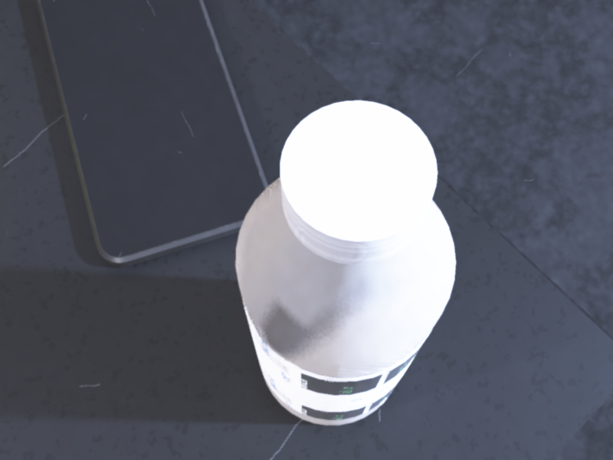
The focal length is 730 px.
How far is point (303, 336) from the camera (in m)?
0.17
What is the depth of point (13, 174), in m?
0.32
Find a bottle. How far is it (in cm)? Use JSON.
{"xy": [343, 264], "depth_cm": 15.0}
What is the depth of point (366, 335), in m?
0.17
